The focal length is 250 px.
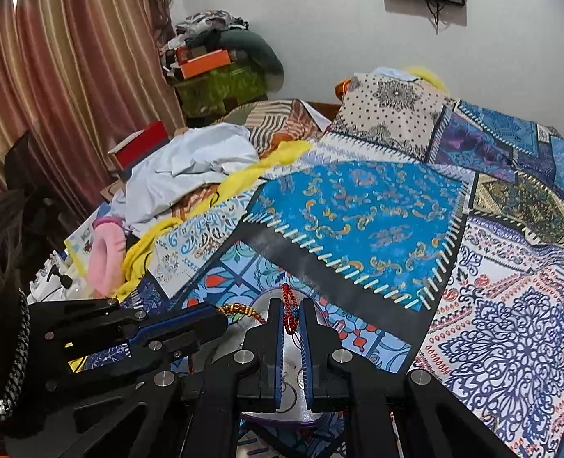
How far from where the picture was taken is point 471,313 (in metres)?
0.158

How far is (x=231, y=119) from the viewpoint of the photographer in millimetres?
1027

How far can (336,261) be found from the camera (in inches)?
9.05

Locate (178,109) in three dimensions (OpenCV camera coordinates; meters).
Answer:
(-0.712, -0.838, 1.518)

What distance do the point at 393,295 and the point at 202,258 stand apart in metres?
0.209

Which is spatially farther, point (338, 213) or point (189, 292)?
point (338, 213)

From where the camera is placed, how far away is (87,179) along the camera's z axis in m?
1.244

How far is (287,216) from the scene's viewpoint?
0.259 m

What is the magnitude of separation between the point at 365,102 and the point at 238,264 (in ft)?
1.533

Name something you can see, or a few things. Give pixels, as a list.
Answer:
- striped curtain [47,76]
- blue bead [291,312]

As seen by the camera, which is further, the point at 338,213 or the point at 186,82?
the point at 186,82

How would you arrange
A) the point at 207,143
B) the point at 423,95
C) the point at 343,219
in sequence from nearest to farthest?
the point at 343,219
the point at 423,95
the point at 207,143

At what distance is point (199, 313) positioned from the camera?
0.447 feet

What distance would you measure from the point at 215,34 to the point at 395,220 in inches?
60.02

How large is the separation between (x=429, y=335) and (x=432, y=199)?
172mm

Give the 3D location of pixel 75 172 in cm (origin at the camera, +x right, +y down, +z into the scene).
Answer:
(-128.3, -37.9, 116.5)

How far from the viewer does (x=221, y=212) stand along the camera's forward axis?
0.991 feet

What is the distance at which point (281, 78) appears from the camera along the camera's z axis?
150.7cm
